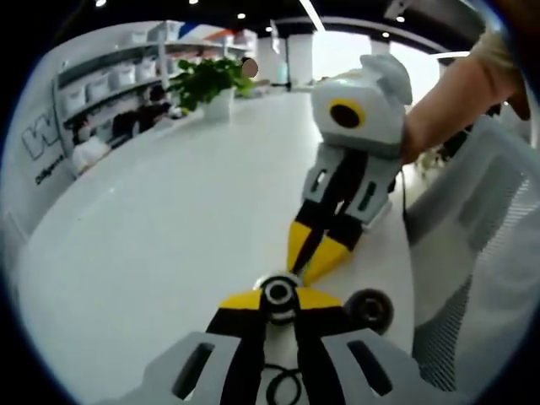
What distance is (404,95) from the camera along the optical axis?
0.085m

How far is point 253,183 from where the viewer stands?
0.267 m

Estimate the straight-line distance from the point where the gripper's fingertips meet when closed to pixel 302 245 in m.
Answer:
0.042

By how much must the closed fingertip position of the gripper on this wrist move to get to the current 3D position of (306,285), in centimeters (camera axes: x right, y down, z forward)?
(2.2, 0.6, 2.0)

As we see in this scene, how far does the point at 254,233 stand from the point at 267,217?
1.10 inches

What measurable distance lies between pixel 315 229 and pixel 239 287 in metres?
0.083

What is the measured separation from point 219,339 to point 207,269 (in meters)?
0.115

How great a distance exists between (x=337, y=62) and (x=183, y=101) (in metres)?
4.513

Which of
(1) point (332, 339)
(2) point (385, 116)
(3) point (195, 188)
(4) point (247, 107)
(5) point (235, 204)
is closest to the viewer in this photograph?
(1) point (332, 339)

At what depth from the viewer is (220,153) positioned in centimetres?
36.7

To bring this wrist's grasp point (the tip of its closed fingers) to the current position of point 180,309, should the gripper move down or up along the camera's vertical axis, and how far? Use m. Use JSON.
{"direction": "down", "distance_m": 0.033}

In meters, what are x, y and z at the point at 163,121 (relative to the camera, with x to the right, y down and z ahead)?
(-0.583, -0.444, 0.720)

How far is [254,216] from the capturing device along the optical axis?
21.3 centimetres

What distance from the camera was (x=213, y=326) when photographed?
0.207 ft

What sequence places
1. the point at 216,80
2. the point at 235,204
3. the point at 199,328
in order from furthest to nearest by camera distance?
the point at 216,80
the point at 235,204
the point at 199,328

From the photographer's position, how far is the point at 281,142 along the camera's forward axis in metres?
0.396

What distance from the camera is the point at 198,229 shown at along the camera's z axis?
0.201 metres

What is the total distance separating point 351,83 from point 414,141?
10.8 centimetres

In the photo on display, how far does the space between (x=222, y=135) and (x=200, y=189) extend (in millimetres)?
282

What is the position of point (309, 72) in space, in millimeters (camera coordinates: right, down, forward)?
(851, -3394, 3541)

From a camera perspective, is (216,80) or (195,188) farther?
(216,80)

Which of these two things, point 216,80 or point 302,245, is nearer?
point 302,245

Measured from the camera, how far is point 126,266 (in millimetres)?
155

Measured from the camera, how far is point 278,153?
34.6cm

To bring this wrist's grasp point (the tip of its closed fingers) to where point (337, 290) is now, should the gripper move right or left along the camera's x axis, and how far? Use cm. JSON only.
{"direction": "right", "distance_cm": 5.0}

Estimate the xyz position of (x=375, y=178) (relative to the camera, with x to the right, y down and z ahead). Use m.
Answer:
(0.078, -0.023, 0.124)
